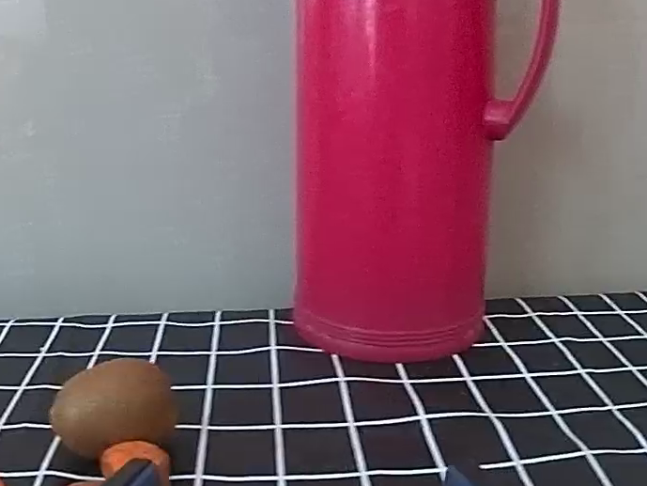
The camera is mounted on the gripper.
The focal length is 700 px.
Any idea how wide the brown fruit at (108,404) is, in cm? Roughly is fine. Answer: 4 centimeters.
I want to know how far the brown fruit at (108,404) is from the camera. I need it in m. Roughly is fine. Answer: 0.31 meters.
